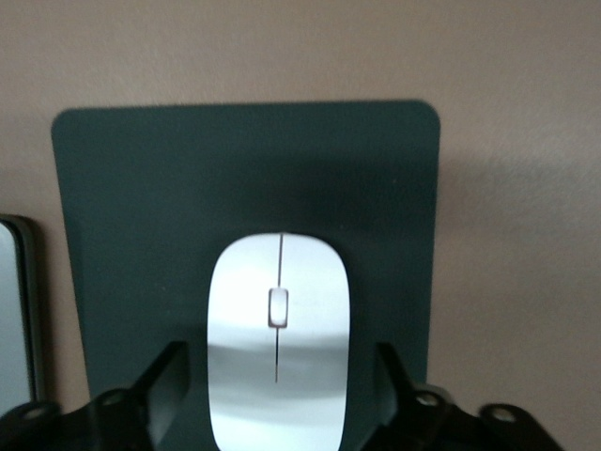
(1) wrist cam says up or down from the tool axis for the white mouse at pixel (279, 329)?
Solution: Needs to go up.
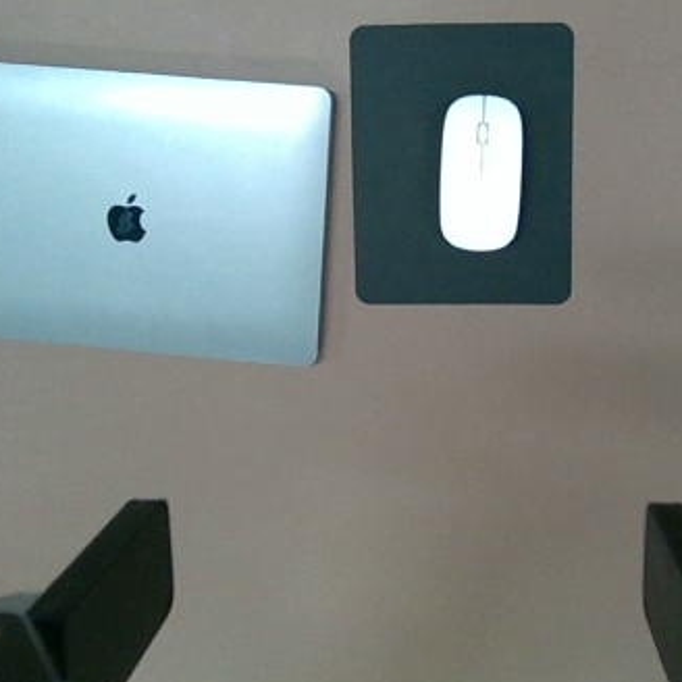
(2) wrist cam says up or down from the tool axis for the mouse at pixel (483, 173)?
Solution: Needs to go up.
